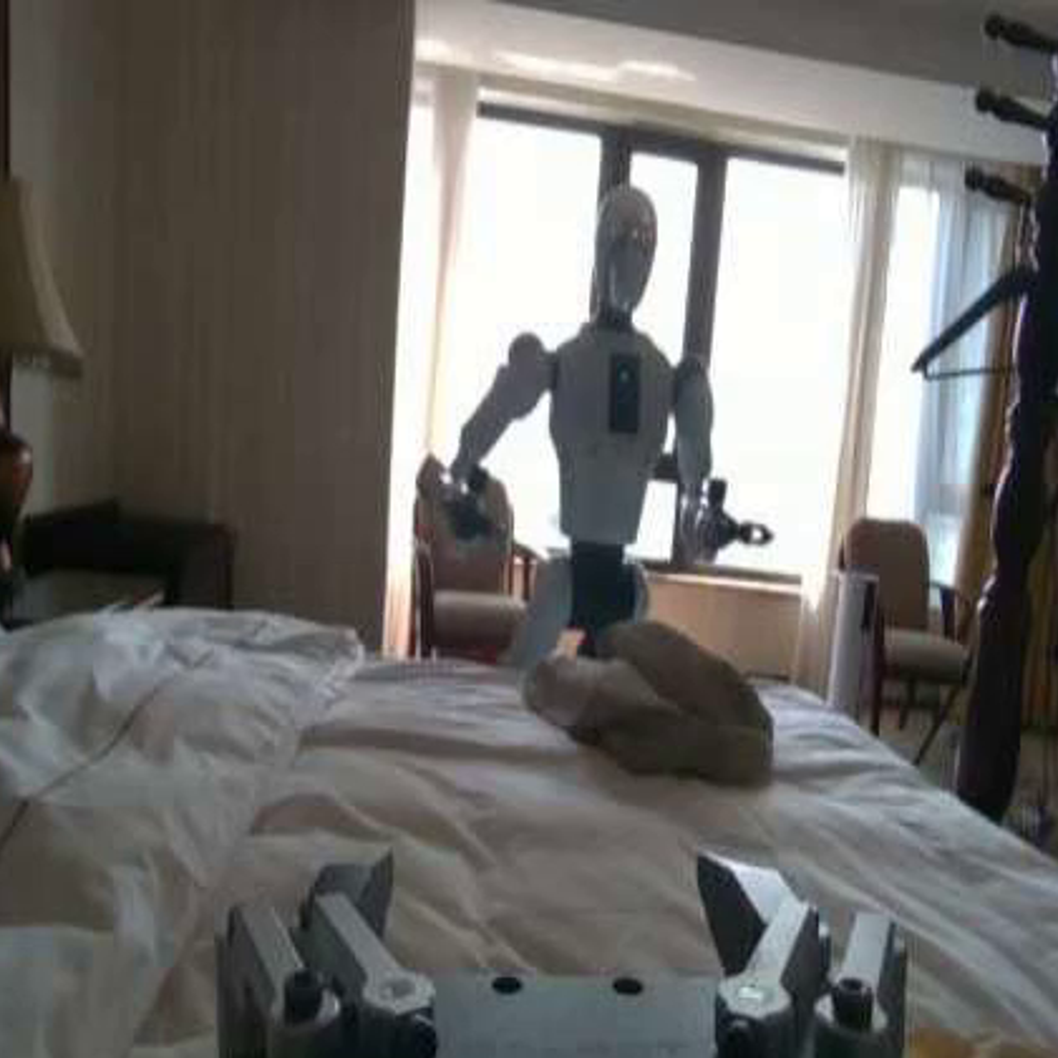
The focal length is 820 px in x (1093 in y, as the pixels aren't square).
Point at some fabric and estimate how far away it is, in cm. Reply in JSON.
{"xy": [666, 706], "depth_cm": 130.7}
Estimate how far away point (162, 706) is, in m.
1.04
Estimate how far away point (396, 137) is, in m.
3.44
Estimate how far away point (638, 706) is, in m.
1.33
